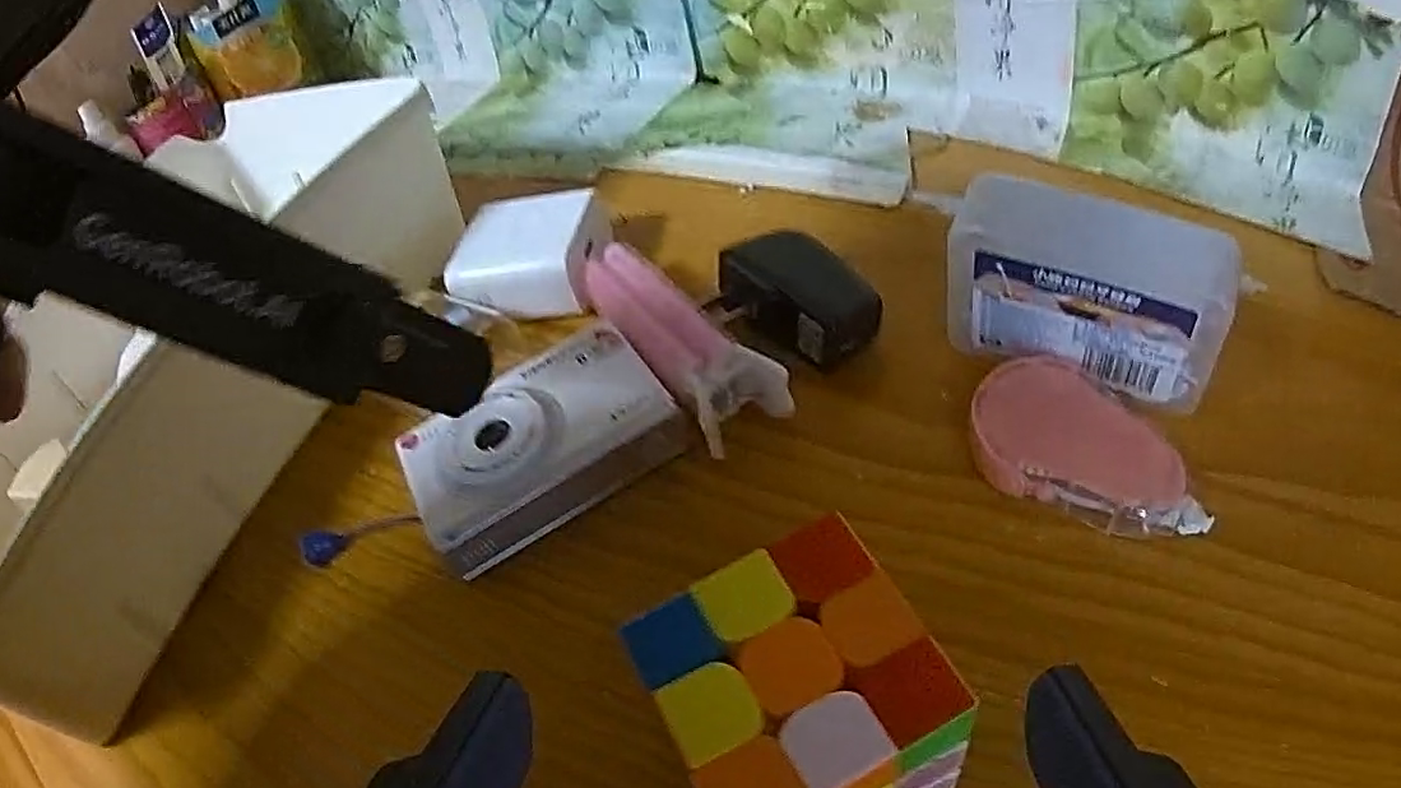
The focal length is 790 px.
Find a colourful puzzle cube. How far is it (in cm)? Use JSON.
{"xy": [816, 712], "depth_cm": 14.5}
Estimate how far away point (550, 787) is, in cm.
19.5
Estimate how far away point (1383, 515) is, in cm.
20.6
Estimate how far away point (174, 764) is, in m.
0.204
